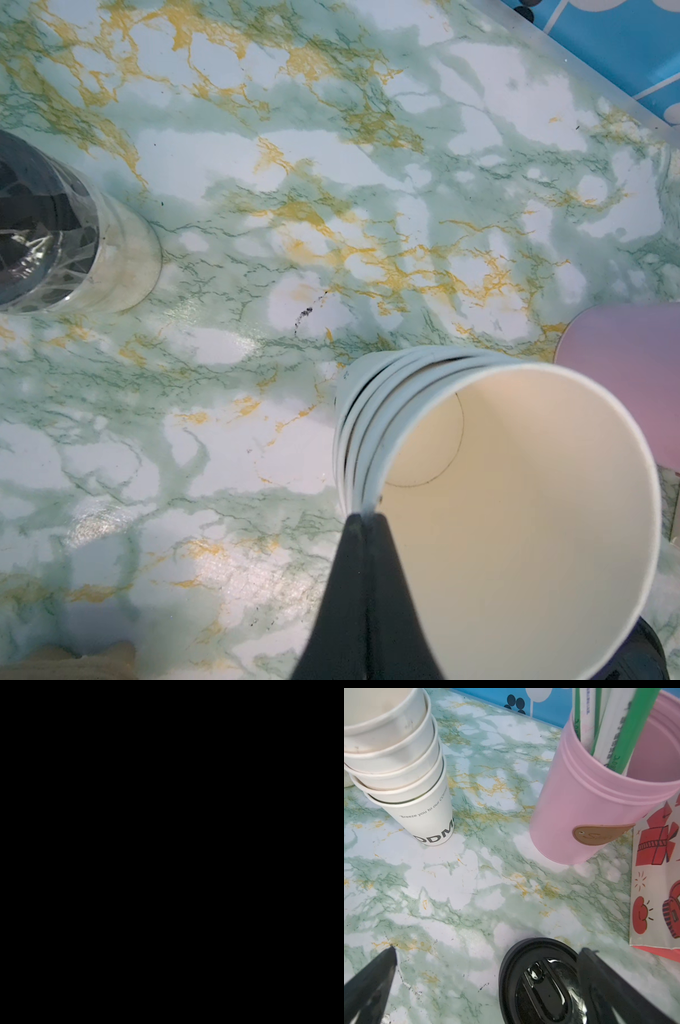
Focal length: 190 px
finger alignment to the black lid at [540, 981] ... 5 cm right and 8 cm down
